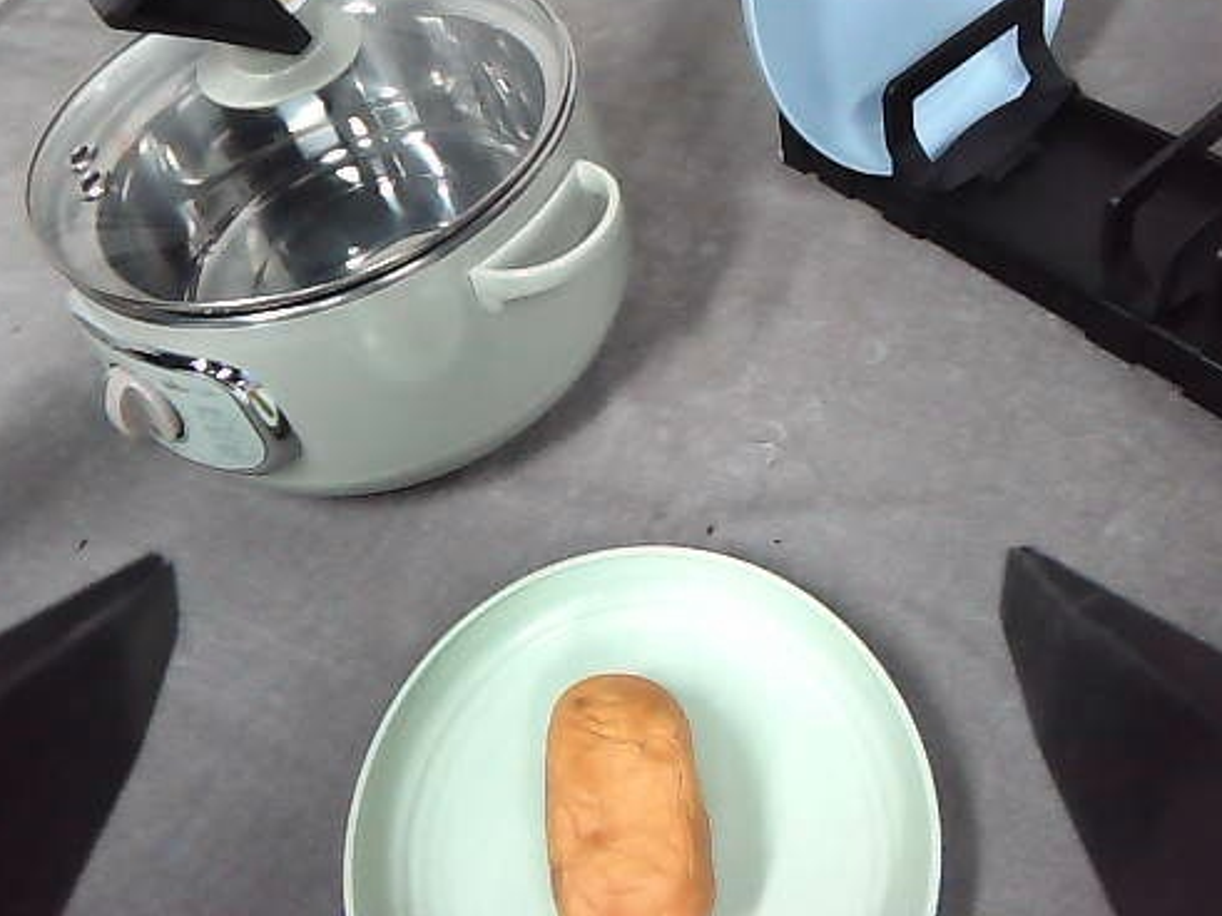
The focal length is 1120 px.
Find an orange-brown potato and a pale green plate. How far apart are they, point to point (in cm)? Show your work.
Orange-brown potato: at (625, 807), depth ≈ 35.6 cm
Pale green plate: at (807, 745), depth ≈ 40.0 cm
Difference in the image plane ≈ 6.6 cm
Depth difference = 40.0 - 35.6 = 4.4 cm
Distance = sqrt(difference in the image plane^2 + depth difference^2) = sqrt(6.6^2 + 4.4^2) = 7.9 cm
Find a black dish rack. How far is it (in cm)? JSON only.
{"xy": [1183, 232], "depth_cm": 50.7}
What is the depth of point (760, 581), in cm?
43.0
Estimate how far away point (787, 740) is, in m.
0.402
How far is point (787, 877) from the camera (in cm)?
37.5
